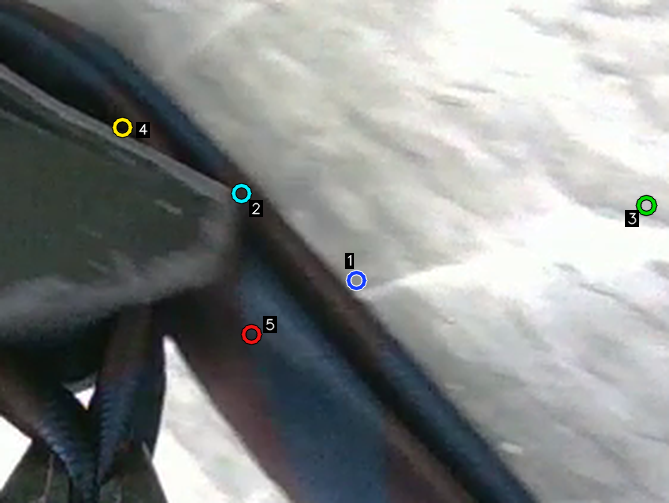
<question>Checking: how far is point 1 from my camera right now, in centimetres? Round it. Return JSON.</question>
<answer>{"answer_cm": 14}</answer>
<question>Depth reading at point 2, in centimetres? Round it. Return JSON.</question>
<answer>{"answer_cm": 14}</answer>
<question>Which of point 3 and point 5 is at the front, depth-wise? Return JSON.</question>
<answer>{"answer": "point 3"}</answer>
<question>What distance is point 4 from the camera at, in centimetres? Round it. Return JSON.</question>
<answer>{"answer_cm": 15}</answer>
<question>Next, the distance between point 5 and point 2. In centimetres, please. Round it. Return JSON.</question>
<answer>{"answer_cm": 2}</answer>
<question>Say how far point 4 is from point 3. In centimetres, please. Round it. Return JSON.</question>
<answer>{"answer_cm": 7}</answer>
